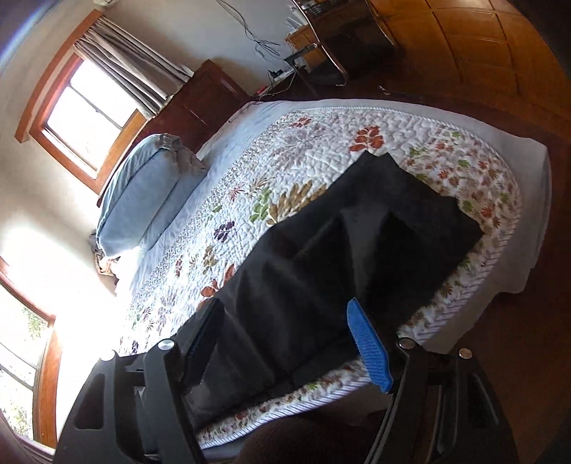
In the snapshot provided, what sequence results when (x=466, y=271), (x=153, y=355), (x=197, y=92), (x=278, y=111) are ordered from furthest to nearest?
(x=197, y=92) > (x=278, y=111) > (x=466, y=271) > (x=153, y=355)

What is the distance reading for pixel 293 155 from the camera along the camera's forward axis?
1.538 ft

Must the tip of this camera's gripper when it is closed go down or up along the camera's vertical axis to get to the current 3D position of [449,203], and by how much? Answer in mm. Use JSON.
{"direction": "up", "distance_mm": 73}

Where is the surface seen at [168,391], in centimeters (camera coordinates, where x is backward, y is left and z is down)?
(-4.9, 3.6, 4.6)

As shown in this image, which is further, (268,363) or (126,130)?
(126,130)

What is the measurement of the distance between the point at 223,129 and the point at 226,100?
364 millimetres

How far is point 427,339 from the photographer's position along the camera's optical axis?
0.158 meters

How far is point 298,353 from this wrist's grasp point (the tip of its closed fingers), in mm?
117

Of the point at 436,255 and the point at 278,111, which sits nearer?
the point at 436,255

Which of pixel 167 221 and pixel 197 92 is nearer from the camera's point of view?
pixel 167 221

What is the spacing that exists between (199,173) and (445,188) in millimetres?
1089

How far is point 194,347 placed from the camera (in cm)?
7.5

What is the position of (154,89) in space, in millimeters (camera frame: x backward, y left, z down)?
(-1260, 1110, -1296)

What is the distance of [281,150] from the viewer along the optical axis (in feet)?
1.746

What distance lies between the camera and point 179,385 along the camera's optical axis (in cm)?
5.7

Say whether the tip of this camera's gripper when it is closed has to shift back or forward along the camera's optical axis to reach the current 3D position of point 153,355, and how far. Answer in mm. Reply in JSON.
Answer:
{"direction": "back", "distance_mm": 66}

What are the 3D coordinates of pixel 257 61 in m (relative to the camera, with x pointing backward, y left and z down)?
(-1.553, 0.266, -1.733)

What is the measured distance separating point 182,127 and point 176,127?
67 mm

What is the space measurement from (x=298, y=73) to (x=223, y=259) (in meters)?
1.287

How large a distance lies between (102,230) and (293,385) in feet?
4.326

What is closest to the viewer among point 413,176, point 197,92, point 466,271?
point 466,271

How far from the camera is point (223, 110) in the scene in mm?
1623

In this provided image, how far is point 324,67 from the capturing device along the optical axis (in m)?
1.015

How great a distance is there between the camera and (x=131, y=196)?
3.065 ft

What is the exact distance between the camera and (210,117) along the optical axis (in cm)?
162.2

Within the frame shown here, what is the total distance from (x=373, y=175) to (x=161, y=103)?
200.7 centimetres

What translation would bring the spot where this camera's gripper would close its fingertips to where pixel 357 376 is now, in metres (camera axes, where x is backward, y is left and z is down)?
(-0.045, -0.068, 0.092)
